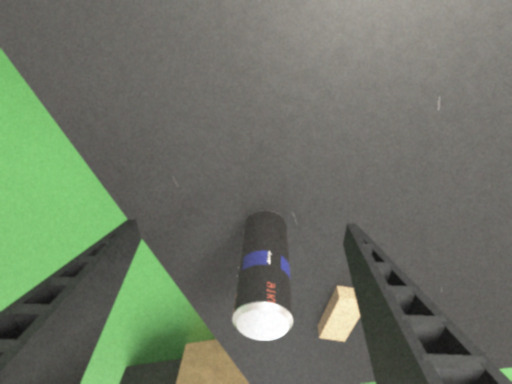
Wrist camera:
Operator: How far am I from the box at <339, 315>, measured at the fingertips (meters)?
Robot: Estimated at 0.360 meters.
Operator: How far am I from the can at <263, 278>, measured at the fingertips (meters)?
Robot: Estimated at 0.148 meters.
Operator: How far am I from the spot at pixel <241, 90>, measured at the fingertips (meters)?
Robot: Estimated at 0.186 meters.
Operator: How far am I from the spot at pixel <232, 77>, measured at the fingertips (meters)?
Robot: Estimated at 0.188 meters.
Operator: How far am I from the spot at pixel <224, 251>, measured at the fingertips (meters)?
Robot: Estimated at 0.275 meters.
